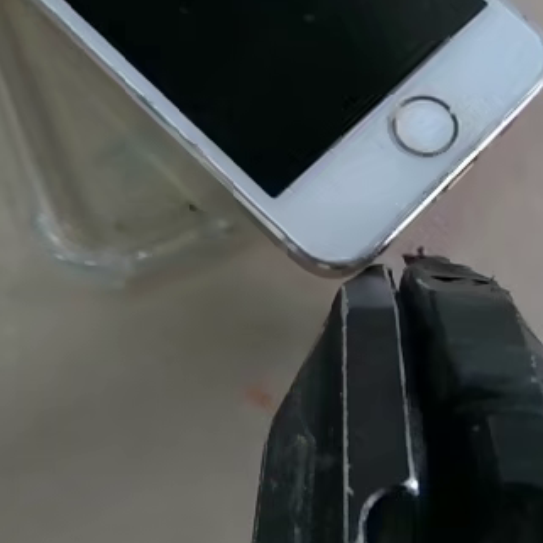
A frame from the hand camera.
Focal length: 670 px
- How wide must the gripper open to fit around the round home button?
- ~0.4 inches
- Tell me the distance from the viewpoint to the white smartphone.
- ~4.2 inches
